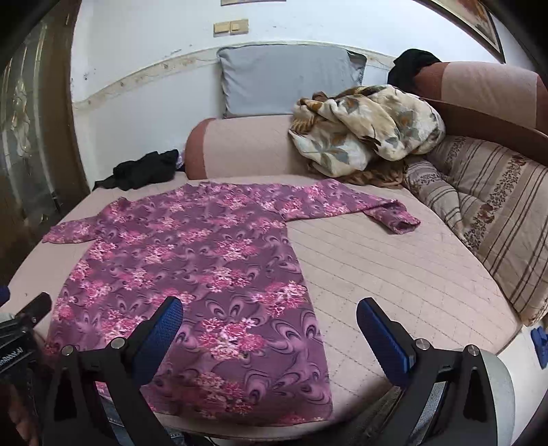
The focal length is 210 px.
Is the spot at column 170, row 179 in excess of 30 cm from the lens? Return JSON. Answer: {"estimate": true}
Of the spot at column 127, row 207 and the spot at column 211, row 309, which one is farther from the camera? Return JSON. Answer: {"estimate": "spot at column 127, row 207"}
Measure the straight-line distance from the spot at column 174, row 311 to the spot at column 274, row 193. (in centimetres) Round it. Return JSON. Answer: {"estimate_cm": 45}
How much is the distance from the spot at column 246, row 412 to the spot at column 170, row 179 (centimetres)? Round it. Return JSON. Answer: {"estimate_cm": 75}
